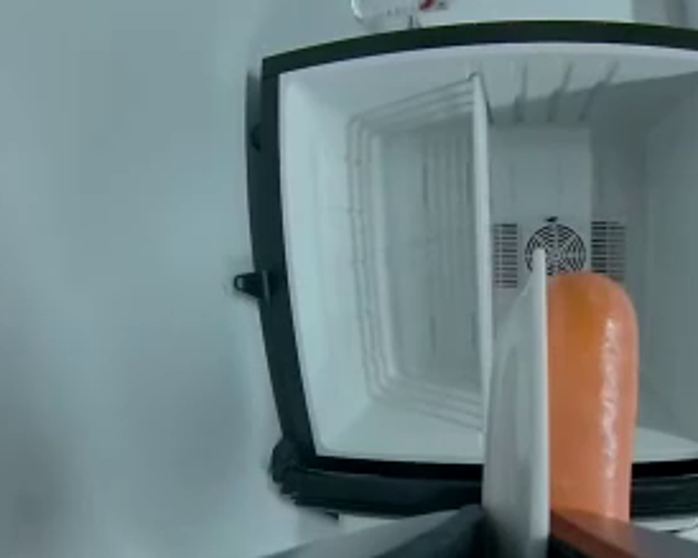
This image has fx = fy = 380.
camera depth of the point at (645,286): 39.4 cm
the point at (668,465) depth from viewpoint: 23.9 cm
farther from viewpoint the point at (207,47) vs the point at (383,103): the point at (383,103)
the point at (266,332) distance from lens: 40.5 cm
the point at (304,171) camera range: 38.9 cm
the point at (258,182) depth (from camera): 38.9 cm
